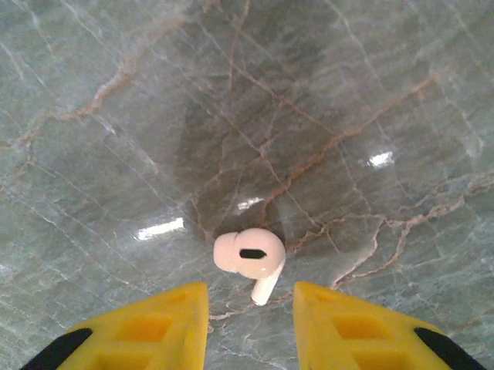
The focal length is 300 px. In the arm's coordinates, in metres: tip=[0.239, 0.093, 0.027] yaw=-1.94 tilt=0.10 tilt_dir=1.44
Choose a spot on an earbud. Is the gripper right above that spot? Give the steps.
Earbud: pixel (252, 252)
Going straight down, the gripper lands at: (252, 282)
Error right in the image ≈ -0.001 m
Error up in the image ≈ 0.013 m
Image right, in the arm's axes = (cos(yaw), sin(yaw)) = (cos(-1.94), sin(-1.94)) = (-0.361, -0.933)
Image up, in the arm's axes = (-sin(yaw), cos(yaw)) = (0.933, -0.361)
Move = error right × image right + error up × image up = -0.001 × (-0.361, -0.933) + 0.013 × (0.933, -0.361) = (0.012, -0.004) m
Target = tip + move = (0.239, 0.093) + (0.012, -0.004) = (0.251, 0.089) m
Distance to move = √(0.012² + (-0.004)²) = 0.013 m
Lined up (within 0.02 m)? 0.013 < 0.02, so yes
